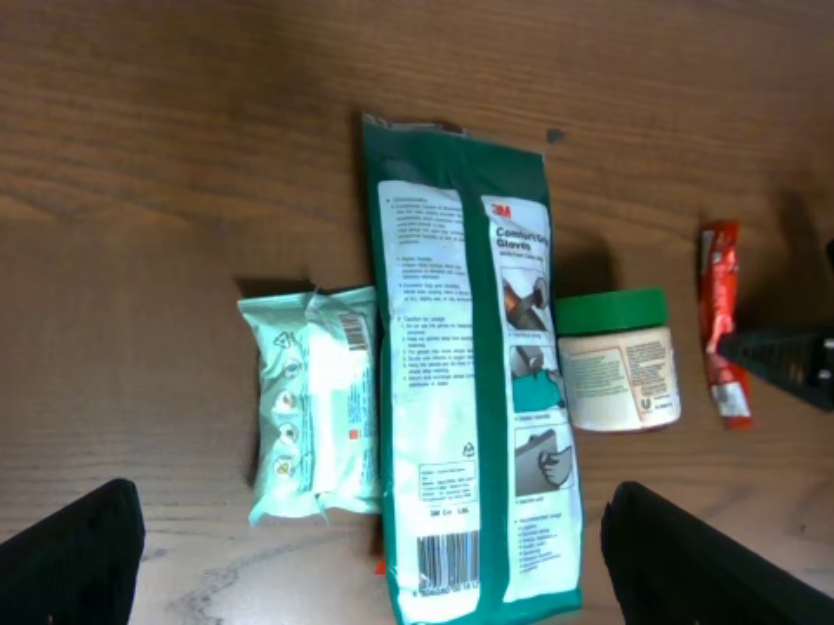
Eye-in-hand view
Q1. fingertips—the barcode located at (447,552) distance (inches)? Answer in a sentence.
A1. The gap from the gripper tips to the barcode located at (447,552) is around 8.8 inches.

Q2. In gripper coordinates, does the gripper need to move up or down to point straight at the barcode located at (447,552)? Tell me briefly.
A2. Shift down.

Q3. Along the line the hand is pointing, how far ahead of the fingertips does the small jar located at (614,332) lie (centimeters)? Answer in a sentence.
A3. In the gripper's forward direction, the gap from the tips to the small jar located at (614,332) measures 21.7 centimeters.

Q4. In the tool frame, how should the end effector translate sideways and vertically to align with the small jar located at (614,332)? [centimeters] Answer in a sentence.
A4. It's 14.2 centimeters right and 8.1 centimeters down in the gripper's frame.

